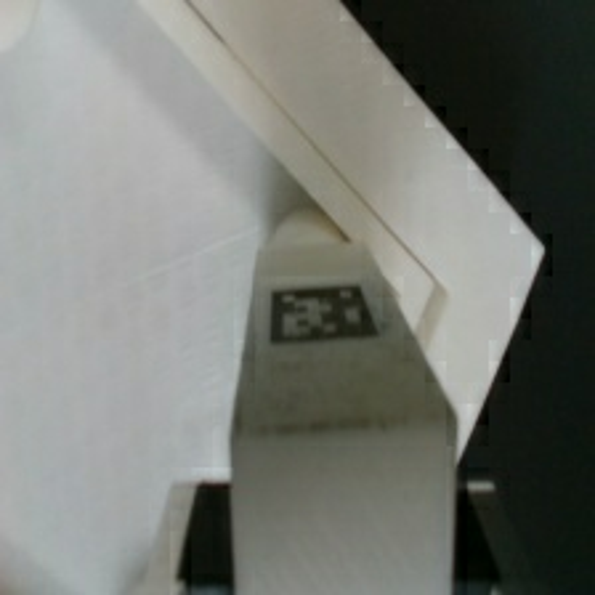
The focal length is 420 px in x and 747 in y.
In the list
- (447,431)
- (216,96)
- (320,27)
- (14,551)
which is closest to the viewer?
(447,431)

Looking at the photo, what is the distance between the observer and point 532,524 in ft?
0.54

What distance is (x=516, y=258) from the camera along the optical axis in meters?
0.12

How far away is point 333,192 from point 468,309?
0.04 meters

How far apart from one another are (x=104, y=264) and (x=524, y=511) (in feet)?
0.53

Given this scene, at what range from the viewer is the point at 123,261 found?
0.466 feet

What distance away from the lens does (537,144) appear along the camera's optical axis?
5.58 inches

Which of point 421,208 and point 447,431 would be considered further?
point 421,208

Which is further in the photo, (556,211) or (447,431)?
(556,211)

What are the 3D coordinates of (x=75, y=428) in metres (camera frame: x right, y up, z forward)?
(-0.081, -0.028, 0.151)

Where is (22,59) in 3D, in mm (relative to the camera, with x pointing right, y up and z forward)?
(-87, 41, 131)

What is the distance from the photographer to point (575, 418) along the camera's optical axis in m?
0.16

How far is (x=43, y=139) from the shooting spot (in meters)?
0.14

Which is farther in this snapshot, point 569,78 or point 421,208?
point 569,78

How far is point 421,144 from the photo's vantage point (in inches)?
4.45

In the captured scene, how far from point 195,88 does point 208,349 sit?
5.0 centimetres

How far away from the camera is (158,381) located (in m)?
0.15

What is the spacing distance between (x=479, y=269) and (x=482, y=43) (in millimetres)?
46

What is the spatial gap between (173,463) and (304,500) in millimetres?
107

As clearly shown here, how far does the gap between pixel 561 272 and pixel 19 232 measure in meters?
0.19

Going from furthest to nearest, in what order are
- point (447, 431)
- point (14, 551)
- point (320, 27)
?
point (14, 551) → point (320, 27) → point (447, 431)

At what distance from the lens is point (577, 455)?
0.524ft

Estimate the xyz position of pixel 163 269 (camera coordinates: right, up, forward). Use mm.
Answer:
(-47, 4, 143)
